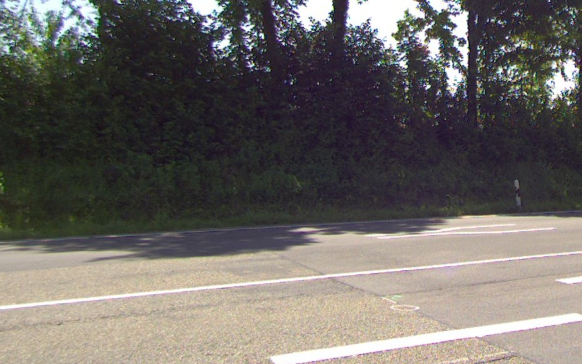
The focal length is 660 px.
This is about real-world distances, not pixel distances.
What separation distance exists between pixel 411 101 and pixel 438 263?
1592cm

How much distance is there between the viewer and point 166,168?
18.6 metres

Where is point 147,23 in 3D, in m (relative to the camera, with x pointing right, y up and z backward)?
(-3.91, 4.29, -19.74)

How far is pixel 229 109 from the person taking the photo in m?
20.8

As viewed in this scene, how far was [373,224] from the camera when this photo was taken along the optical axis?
44.3 ft

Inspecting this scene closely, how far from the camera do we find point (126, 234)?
12.7 m

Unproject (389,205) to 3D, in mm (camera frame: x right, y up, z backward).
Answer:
(2583, -623, -17412)

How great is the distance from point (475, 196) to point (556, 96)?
848 centimetres

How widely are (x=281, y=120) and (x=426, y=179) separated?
4.95 metres

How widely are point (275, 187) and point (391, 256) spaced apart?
1029 cm

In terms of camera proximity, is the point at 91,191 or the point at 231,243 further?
the point at 91,191

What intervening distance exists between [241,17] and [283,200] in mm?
6711

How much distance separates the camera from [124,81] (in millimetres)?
19125

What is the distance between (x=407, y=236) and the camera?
10.8 metres

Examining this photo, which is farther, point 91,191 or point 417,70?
point 417,70

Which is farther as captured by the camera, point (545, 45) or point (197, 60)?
point (545, 45)

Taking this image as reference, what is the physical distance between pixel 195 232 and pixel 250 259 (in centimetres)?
386

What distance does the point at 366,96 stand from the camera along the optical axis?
864 inches

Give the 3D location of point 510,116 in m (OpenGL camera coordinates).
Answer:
(8.32, 2.40, -24.27)

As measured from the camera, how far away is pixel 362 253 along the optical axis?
9.45m

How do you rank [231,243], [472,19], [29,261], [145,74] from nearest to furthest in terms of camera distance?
[29,261] → [231,243] → [145,74] → [472,19]

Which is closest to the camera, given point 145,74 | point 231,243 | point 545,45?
point 231,243

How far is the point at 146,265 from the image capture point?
8.96 m
